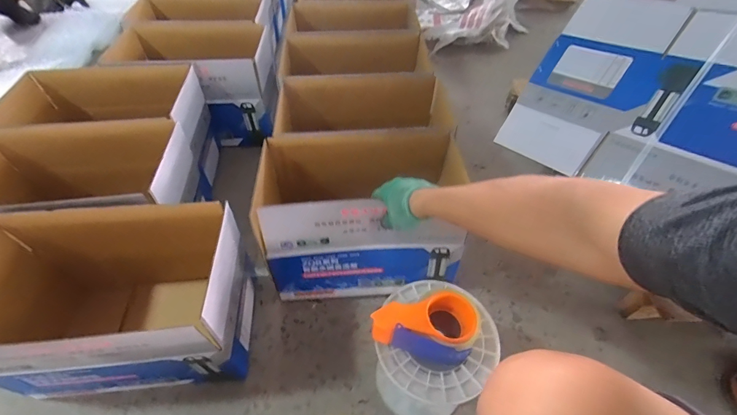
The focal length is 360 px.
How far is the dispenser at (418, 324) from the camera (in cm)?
54.7
